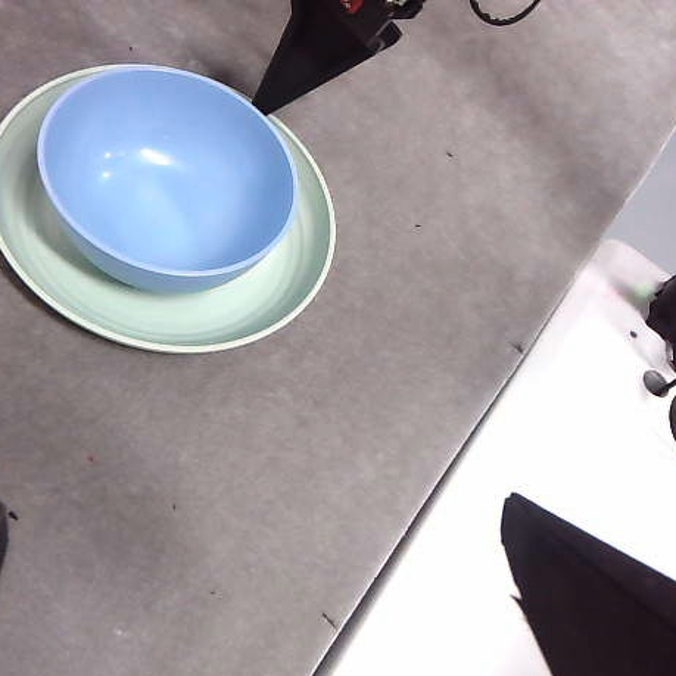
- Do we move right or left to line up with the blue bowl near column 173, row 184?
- left
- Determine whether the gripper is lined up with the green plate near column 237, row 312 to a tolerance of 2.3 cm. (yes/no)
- no
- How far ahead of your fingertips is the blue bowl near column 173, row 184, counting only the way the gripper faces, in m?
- 0.313 m
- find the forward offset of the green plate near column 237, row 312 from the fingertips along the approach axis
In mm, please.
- 261 mm
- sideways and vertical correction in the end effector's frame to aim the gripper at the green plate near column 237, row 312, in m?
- 0.012 m left, 0.041 m down
